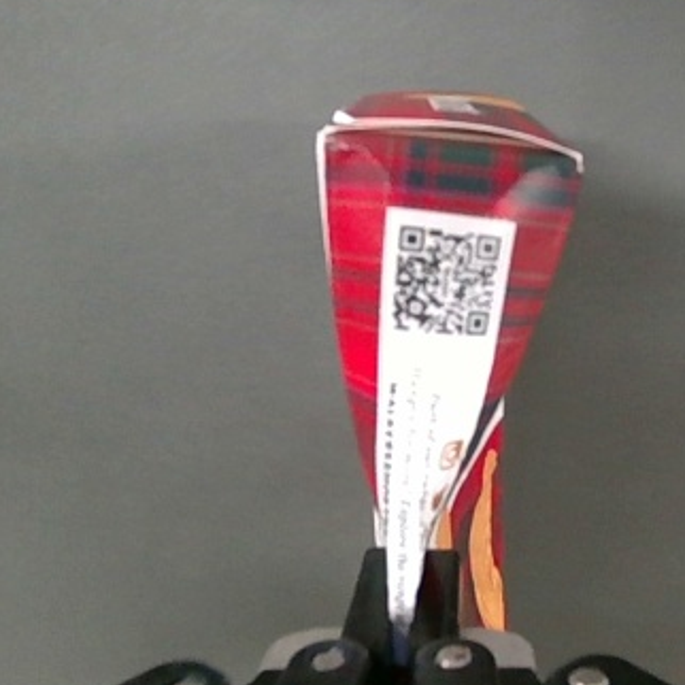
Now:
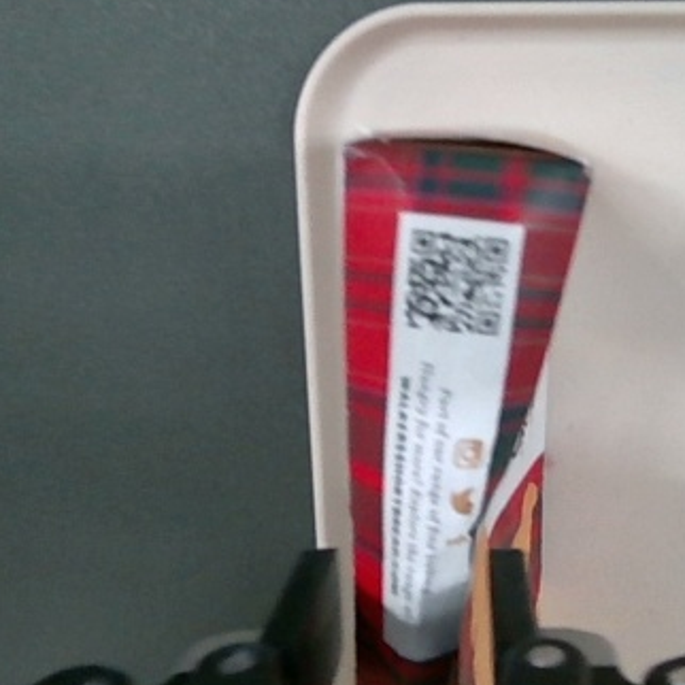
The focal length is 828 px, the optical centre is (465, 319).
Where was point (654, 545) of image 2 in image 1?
out of view
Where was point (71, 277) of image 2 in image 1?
out of view
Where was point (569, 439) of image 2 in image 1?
out of view
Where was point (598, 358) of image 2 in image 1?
out of view
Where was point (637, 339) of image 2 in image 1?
out of view
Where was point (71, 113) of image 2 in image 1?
out of view
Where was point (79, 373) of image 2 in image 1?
out of view
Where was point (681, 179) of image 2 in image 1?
out of view
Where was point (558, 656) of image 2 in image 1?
on the gripper
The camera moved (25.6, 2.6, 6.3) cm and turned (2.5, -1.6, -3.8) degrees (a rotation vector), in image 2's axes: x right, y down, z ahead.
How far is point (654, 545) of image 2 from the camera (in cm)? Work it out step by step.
Match in image 1: out of view, so can't triangulate
Estimated depth ≈ 24.7 cm
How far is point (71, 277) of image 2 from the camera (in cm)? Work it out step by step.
Match in image 1: out of view, so can't triangulate
Estimated depth ≈ 24.2 cm
